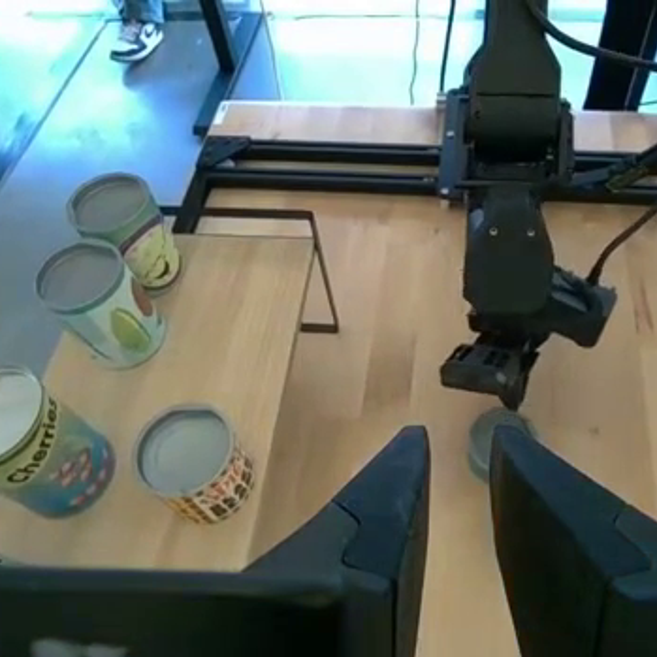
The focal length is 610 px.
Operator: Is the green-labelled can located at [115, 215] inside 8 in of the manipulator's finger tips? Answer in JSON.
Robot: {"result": false}
